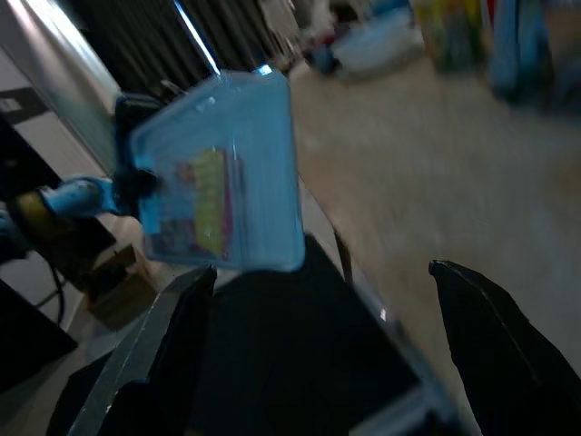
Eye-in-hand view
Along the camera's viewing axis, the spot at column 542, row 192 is 26.5 centimeters out.
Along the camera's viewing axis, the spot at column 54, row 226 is 40.5 centimeters out.
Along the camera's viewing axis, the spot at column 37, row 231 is 39.5 centimeters out.
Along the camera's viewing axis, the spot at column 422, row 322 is 22.7 centimeters out.
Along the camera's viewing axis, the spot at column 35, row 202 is 39.5 centimeters out.
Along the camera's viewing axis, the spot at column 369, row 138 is 51.8 centimeters out.
